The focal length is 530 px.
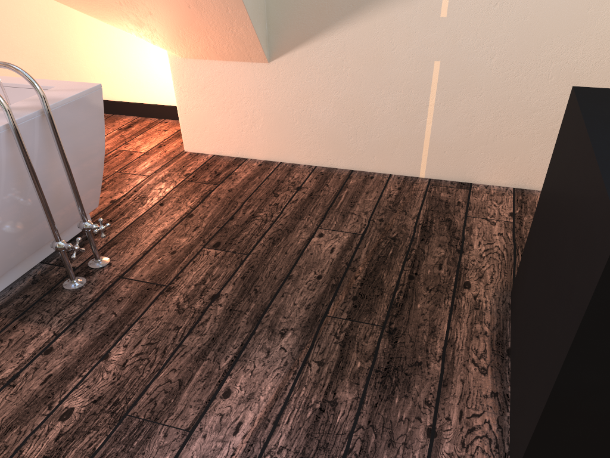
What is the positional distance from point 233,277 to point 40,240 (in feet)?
2.56

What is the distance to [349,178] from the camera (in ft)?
9.37

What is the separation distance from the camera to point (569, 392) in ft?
3.50

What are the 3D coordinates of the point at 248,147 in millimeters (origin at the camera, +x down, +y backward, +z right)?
(-597, -3076, -328)

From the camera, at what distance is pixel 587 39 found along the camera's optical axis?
2.25 meters

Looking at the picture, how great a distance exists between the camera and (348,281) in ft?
6.76

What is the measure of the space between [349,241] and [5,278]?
1.38 m

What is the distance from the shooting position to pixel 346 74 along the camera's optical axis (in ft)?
8.71

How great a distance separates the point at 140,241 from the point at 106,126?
1.67 meters

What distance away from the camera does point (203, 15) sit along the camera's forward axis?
8.24 feet

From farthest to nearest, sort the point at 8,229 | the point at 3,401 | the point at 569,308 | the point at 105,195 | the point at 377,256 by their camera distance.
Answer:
the point at 105,195 → the point at 377,256 → the point at 8,229 → the point at 3,401 → the point at 569,308

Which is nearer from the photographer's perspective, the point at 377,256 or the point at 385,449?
the point at 385,449

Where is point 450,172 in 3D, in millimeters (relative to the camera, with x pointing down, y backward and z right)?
(-411, -2784, 765)

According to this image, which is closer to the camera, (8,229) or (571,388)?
(571,388)

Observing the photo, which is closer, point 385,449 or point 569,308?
point 569,308

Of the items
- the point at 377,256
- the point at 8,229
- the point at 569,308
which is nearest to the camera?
the point at 569,308

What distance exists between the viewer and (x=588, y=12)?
220cm

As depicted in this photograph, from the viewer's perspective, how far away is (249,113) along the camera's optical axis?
9.67ft

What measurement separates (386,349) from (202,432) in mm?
641

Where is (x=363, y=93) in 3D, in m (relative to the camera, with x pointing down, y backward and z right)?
(-0.79, -2.69, 0.30)

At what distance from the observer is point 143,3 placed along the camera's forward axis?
99.4 inches

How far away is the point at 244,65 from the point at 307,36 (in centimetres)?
39

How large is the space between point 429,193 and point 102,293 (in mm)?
1622
